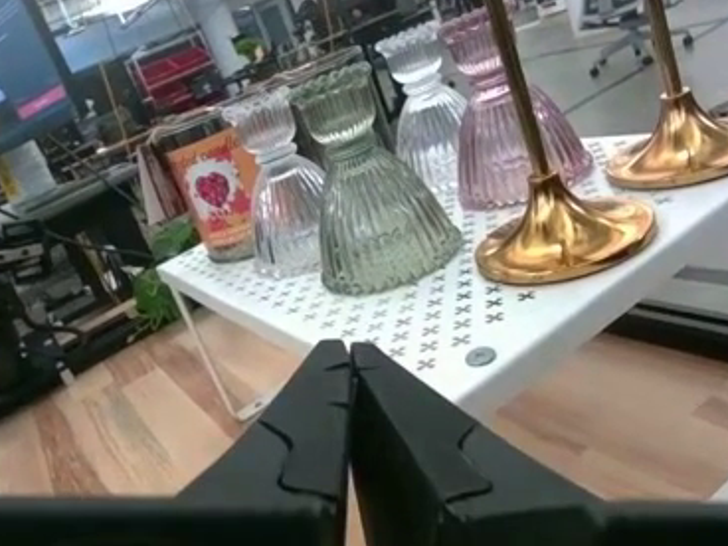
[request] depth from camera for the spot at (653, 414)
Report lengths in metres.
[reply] Approx. 0.372 m.
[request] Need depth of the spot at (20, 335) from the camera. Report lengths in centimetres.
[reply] Approx. 74.0 cm.
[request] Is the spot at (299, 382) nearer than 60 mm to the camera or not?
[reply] Nope.
